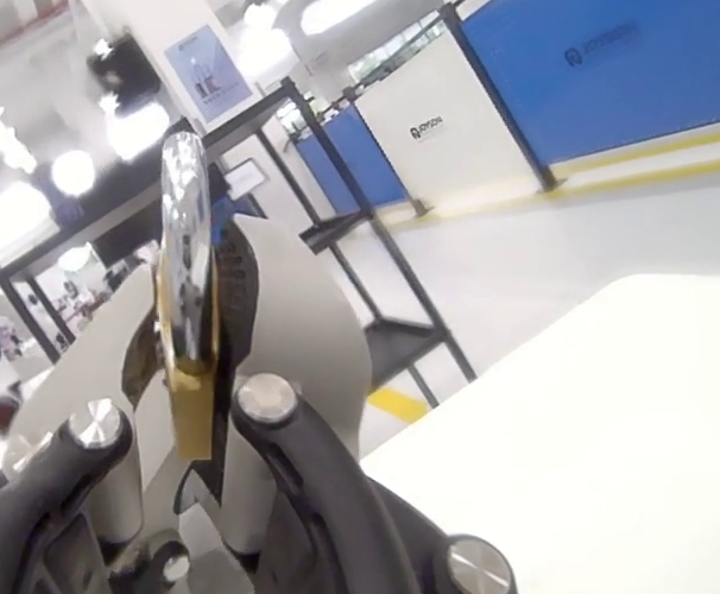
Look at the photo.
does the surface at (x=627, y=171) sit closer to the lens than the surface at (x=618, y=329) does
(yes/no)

no

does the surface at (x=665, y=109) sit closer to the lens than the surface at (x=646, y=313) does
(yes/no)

no

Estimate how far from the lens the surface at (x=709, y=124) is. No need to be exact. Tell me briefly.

Estimated at 8 ft.

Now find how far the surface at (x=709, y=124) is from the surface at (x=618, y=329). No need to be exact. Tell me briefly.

Somewhere around 7 ft.

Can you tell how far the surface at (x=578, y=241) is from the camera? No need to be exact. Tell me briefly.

About 8 ft from the camera.

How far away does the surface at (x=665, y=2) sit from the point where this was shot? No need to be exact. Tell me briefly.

That's 7 ft.

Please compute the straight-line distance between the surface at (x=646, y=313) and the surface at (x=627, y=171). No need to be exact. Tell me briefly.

Straight line: 8 ft.

